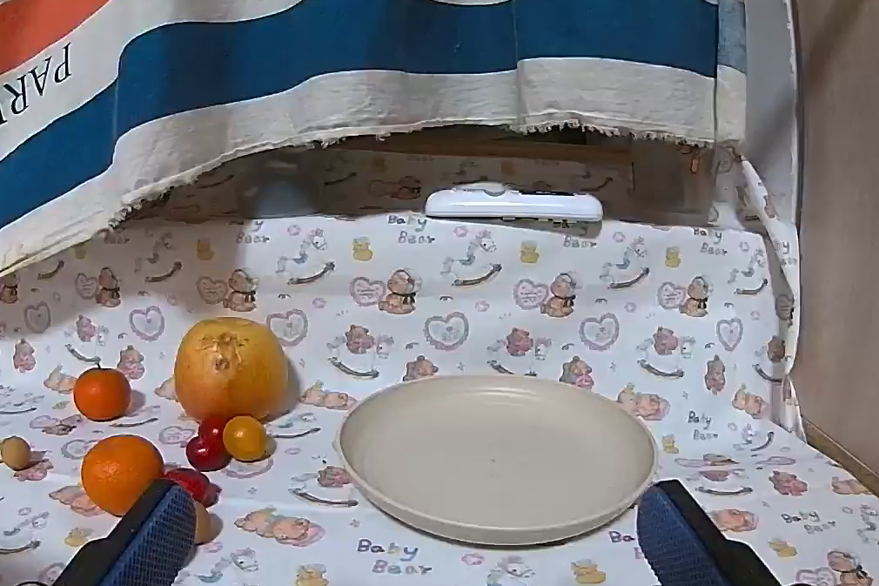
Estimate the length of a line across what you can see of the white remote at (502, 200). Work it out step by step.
True size: about 13.8 cm
Edges: (427, 198), (601, 203)
Size in pixels = sqrt((601 - 427)^2 + (203 - 198)^2) = 174 px
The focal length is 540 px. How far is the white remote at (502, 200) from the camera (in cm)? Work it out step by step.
Distance from the camera = focal length * true size / size in pixels = 540 * 13.8 / 174 = 42.8 cm
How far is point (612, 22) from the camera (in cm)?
31.3
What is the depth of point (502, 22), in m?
0.405
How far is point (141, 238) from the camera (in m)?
0.416
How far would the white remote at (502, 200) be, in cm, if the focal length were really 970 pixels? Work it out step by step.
Distance from the camera = focal length * true size / size in pixels = 970 * 13.8 / 174 = 76.9 cm
